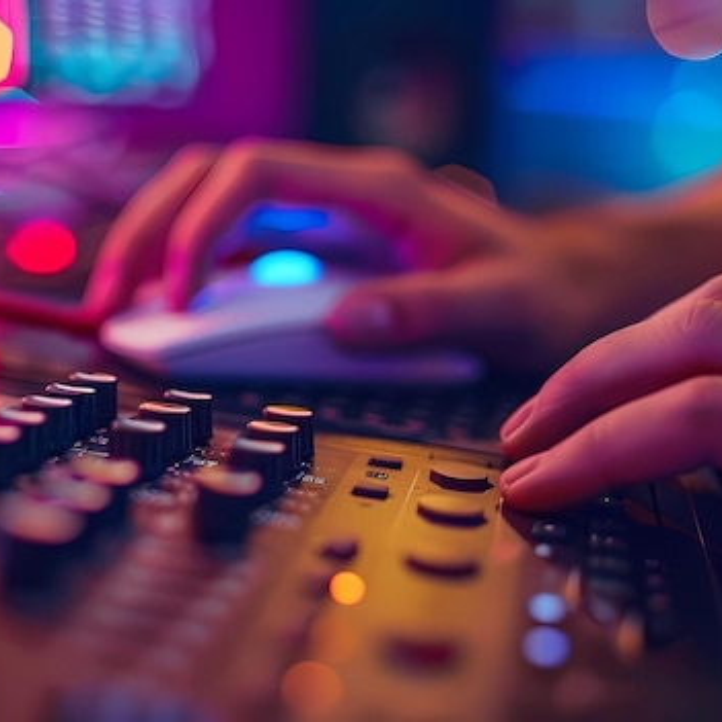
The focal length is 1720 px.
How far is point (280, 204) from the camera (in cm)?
53.9
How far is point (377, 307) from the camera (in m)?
0.482
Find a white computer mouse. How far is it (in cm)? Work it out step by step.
Position in the image: (268, 334)
Opposite edges: (107, 321), (482, 367)
Apparent size = √((482 − 107)² + (367 − 321)²) = 378 px
Physical size ≈ 10.5 cm
Distance from the camera = focal length × physical size ÷ apparent size = 1720 × 10.5 ÷ 378 = 47.8 cm
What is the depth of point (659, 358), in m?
0.375
